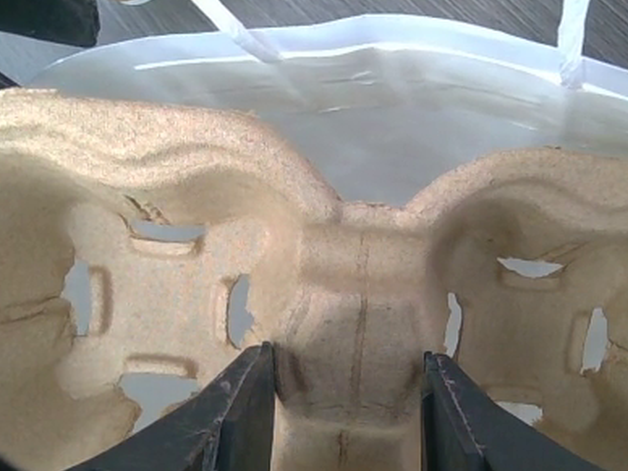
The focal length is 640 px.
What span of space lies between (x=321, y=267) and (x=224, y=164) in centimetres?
3.1

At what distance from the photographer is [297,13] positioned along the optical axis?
1.487 ft

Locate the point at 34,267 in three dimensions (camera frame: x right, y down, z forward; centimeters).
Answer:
(-7.0, 0.8, 16.5)

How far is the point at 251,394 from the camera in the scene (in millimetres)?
111

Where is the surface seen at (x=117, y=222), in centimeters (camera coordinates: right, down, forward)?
(-4.9, -0.3, 16.5)

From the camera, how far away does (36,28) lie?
0.198m

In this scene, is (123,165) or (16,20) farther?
(16,20)

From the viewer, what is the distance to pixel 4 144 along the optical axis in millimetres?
141

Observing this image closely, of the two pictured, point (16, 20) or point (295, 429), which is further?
point (16, 20)

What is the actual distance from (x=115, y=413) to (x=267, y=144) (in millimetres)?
90

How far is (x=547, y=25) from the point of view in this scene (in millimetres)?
393

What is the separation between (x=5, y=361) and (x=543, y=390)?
0.141m

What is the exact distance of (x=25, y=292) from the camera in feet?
0.539

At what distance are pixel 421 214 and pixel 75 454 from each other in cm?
11.0

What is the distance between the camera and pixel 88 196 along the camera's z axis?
0.157 m

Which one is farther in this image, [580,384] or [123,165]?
[580,384]

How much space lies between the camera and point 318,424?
0.146 meters

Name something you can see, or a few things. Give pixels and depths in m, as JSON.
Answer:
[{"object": "pulp cup carrier", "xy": [54, 288], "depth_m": 0.171}]
